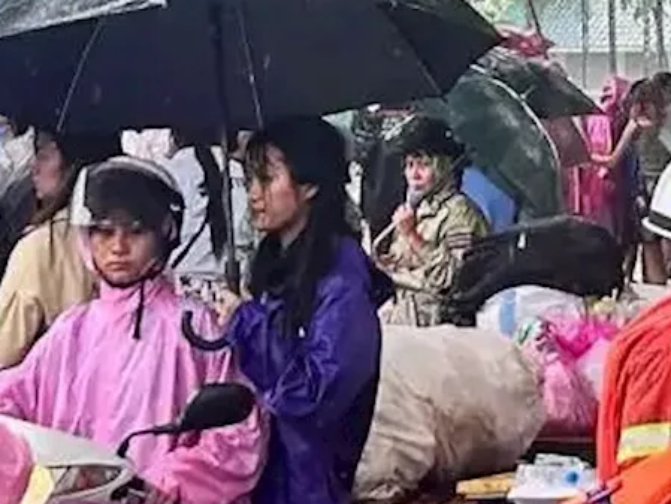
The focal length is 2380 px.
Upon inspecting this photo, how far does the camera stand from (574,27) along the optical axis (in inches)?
1849

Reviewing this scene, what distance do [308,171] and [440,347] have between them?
147cm

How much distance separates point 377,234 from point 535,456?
3761mm

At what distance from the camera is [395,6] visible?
571 centimetres

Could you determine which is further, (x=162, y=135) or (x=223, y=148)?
(x=162, y=135)

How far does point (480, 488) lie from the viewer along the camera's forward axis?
20.4ft

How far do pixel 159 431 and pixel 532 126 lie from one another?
7.62 meters

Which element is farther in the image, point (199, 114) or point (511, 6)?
point (511, 6)

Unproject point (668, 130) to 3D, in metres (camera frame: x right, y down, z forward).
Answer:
(2.21, -0.80, 15.69)

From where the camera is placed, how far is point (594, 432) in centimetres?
673

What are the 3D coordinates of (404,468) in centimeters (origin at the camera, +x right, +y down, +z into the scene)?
(18, 57, 624)

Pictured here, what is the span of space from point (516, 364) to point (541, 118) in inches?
287

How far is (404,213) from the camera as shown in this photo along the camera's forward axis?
844 cm

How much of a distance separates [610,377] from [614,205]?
1063cm

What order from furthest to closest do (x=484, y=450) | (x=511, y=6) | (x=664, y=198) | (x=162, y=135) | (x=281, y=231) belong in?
1. (x=511, y=6)
2. (x=162, y=135)
3. (x=484, y=450)
4. (x=281, y=231)
5. (x=664, y=198)

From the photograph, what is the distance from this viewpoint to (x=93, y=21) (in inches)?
222

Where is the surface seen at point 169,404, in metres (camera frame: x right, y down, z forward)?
(-0.33, 0.31, 4.82)

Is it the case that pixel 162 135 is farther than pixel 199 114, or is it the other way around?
pixel 162 135

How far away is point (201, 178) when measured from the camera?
853 cm

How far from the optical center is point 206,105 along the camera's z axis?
5.55 metres

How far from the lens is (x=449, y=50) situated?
6.12 m

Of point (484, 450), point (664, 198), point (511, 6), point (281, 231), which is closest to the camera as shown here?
point (664, 198)

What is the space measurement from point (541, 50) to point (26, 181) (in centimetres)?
849
